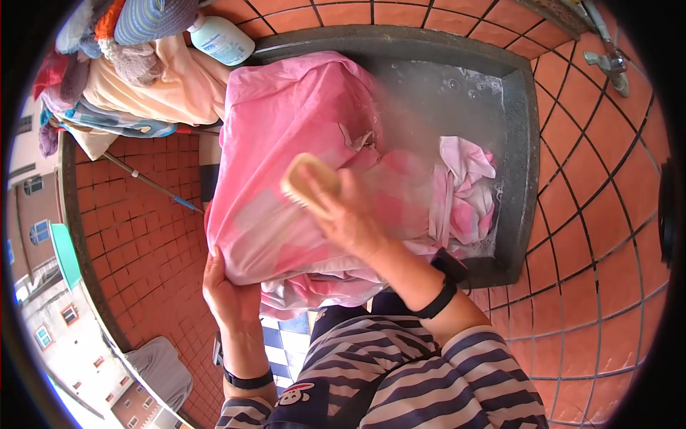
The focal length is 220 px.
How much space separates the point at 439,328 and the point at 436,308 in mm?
35

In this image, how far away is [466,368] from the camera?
0.592 feet

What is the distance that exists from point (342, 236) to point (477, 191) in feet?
1.292

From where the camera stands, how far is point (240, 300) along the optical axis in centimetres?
24.2

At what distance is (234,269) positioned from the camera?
0.245m

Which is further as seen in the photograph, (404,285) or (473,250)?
(473,250)

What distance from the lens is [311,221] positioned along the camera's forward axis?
0.324m

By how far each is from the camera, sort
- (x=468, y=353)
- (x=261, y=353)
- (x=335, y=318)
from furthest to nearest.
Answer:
(x=335, y=318)
(x=261, y=353)
(x=468, y=353)

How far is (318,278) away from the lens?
37.4cm

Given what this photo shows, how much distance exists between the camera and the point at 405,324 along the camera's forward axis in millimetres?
448

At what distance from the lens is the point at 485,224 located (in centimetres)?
45.9

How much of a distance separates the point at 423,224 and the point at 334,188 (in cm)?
25.3

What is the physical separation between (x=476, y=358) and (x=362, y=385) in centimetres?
16.0

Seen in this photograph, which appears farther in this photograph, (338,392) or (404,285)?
(404,285)

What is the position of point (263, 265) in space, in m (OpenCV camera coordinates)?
(-0.100, 0.066, 0.263)

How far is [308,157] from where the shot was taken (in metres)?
0.301

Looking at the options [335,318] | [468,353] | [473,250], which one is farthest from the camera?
[335,318]

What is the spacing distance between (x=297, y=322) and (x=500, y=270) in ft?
4.315

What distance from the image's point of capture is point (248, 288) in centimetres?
26.8

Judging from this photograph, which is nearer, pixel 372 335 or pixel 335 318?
pixel 372 335

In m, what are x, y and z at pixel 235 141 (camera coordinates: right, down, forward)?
(-0.173, -0.118, 0.316)

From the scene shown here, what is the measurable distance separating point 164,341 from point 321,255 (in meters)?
1.204

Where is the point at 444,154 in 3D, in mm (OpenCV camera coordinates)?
(237, -137, 451)
